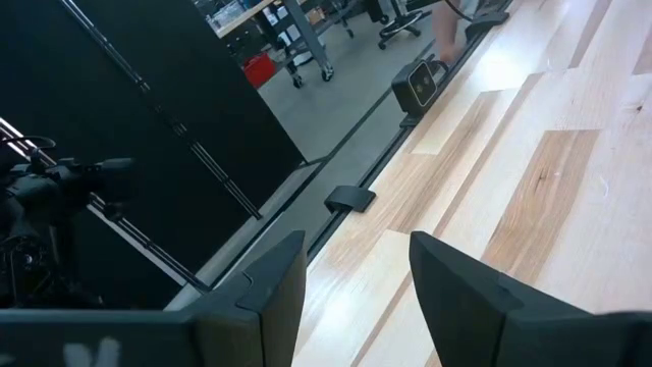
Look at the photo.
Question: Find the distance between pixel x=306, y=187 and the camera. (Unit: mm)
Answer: Pixel x=306, y=187 sits about 2188 mm away.

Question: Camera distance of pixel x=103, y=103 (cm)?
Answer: Pixel x=103, y=103 sits about 148.2 cm away.

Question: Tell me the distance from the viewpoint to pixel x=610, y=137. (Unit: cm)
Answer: Roughly 24.8 cm from the viewpoint.

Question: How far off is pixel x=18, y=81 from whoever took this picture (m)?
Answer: Somewhere near 1.301 m.

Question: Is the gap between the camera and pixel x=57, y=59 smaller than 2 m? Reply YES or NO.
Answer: YES.

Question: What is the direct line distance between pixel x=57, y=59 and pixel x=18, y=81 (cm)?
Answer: It's about 16.4 cm.

